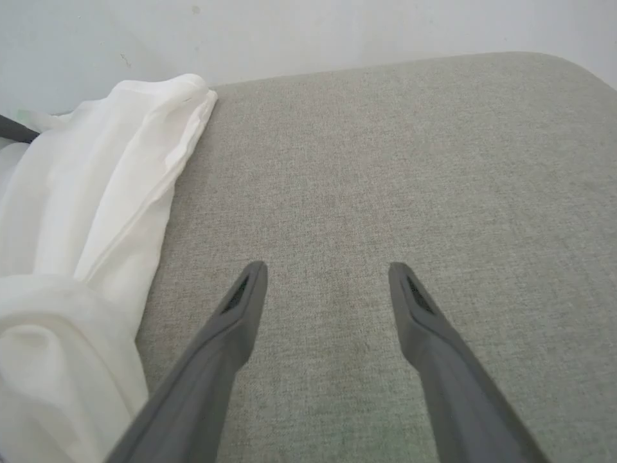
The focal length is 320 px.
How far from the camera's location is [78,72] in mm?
472

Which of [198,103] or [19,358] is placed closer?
[19,358]

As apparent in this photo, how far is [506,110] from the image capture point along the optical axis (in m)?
0.246

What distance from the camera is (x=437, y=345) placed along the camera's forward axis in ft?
0.244

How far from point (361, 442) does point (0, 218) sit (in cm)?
23.2

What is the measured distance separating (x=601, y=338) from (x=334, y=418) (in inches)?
4.84

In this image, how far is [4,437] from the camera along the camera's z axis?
0.321ft

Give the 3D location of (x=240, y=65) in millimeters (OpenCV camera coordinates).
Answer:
(-102, -246, 473)

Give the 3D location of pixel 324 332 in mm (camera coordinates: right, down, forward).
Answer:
(8, 47, 148)

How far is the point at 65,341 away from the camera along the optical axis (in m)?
0.114

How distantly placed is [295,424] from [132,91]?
30.5 centimetres

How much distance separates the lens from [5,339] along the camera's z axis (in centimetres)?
10.6

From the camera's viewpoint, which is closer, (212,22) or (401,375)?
(401,375)

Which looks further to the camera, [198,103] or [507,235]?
[198,103]

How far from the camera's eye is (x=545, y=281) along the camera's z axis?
0.148 m

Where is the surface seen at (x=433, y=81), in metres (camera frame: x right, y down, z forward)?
(0.117, -0.141, 0.288)

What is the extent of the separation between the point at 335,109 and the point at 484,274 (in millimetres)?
184

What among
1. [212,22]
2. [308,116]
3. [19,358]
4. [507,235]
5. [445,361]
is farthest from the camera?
[212,22]

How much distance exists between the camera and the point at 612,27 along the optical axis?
1.430 feet

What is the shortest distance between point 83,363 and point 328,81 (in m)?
0.294

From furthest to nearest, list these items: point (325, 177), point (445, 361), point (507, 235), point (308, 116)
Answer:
point (308, 116) → point (325, 177) → point (507, 235) → point (445, 361)

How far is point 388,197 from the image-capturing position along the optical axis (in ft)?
0.634
